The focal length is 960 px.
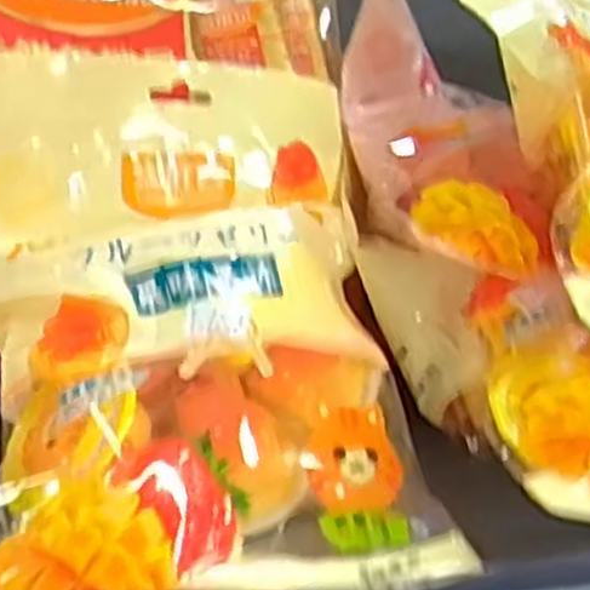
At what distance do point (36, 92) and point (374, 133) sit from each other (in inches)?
5.90

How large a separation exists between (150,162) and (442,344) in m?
0.134

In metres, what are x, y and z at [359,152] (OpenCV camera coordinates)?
(0.028, -0.062, 0.415)

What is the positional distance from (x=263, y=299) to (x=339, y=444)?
0.055 m

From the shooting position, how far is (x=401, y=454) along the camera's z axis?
0.347m

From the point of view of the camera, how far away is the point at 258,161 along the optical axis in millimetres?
376

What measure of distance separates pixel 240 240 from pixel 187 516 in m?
0.102

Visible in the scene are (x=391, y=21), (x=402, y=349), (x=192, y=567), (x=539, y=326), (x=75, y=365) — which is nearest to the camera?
(x=192, y=567)

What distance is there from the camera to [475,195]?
0.369 metres

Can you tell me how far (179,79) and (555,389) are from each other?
178 millimetres

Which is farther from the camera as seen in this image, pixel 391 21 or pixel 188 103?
pixel 391 21

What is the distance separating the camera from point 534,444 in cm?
31.3

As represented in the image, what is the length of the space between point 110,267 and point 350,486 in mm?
109

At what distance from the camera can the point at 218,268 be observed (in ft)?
1.087

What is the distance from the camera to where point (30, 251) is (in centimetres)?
33.7

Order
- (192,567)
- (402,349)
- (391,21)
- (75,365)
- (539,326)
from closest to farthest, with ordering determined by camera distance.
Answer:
(192,567) < (75,365) < (539,326) < (402,349) < (391,21)

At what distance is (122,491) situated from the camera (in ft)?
0.923

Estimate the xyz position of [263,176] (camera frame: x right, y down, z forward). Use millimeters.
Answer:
(-12, -46, 375)

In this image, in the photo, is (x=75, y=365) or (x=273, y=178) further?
(x=273, y=178)

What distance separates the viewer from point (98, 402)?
301mm

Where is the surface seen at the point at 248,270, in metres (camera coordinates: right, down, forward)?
(-0.016, -0.009, 0.335)

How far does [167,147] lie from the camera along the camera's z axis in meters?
0.366

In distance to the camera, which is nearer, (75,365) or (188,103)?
(75,365)
